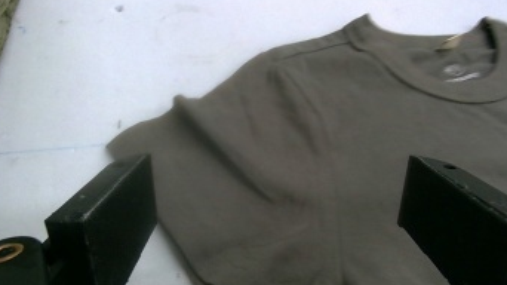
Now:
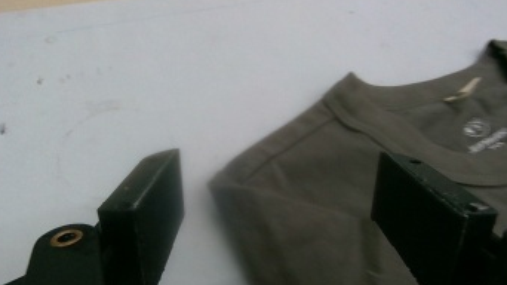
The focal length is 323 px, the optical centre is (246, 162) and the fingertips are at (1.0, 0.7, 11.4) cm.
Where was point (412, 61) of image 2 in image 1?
[416, 22]
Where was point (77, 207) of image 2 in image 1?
[168, 56]
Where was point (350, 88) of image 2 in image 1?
[364, 23]
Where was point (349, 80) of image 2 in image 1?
[364, 19]
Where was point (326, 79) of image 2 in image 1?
[348, 20]
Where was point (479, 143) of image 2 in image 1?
[454, 78]
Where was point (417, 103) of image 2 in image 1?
[413, 45]
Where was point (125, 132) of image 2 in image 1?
[200, 25]
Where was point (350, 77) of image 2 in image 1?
[365, 17]
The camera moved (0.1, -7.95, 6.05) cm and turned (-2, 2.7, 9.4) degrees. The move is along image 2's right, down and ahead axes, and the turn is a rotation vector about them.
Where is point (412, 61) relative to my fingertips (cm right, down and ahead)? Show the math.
Match in image 1: (416, 22)
Lens distortion: small
With the camera's turn undone = (416, 22) rotated by (2, -2.7, -9.4) degrees = (374, -13)
Shift in y = -13 − 61 = -74 px
Pixels from centre = -13 − 162 = -175 px
Depth = (focal length × move down − pixels from centre × move ahead) / shift = (323 × (-7.95) − (-175) × 6.05) / (-74) = (-2567.85 − (-1058.75)) / (-74) = -1509.1 / (-74) = 20.4 cm
Right of the camera = (x − centre x) × depth / focal length = (412 − 246) × 20.4 / 323 = 10.5 cm
Down from the camera = (y − centre y) × depth / focal length = (61 − 162) × 20.4 / 323 = -6.4 cm
From the fingertips = (right, down, depth) − fingertips = (10.5, -6.4, 20.4) − (1.0, 0.7, 11.4) = (9.5, -7.1, 9.0) cm
Between the fingers? no
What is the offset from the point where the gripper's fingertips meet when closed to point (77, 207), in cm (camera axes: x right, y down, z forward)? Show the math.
Match in image 1: (168, 56)
Lens distortion: small
With the camera's turn undone = (168, 56) rotated by (2, -2.7, -9.4) degrees = (133, 58)
Shift in y = 58 − 207 = -149 px
Pixels from centre = 58 − 162 = -104 px
Depth = (focal length × move down − pixels from centre × move ahead) / shift = (323 × (-7.95) − (-104) × 6.05) / (-149) = (-2567.85 − (-629.2)) / (-149) = -1938.65 / (-149) = 13.0 cm
Right of the camera = (x − centre x) × depth / focal length = (77 − 246) × 13.0 / 323 = -6.8 cm
Down from the camera = (y − centre y) × depth / focal length = (207 − 162) × 13.0 / 323 = 1.8 cm
From the fingertips = (right, down, depth) − fingertips = (-6.8, 1.8, 13.0) − (1.0, 0.7, 11.4) = (-7.8, 1.1, 1.6) cm
Between the fingers? no
